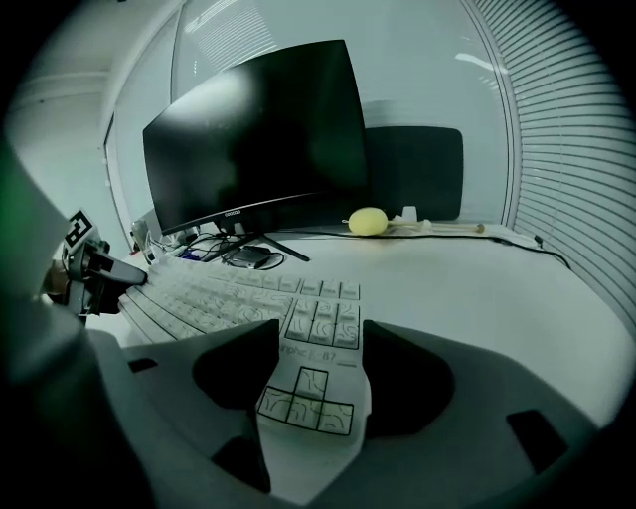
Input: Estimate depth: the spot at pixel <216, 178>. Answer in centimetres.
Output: 28.6 cm
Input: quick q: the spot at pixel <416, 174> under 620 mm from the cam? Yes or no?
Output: yes
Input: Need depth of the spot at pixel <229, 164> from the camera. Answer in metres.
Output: 0.274 m
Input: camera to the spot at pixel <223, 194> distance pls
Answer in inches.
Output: 11.8 in
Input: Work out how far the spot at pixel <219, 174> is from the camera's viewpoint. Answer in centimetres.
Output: 28.2 cm
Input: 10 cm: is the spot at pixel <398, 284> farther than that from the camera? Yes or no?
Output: yes
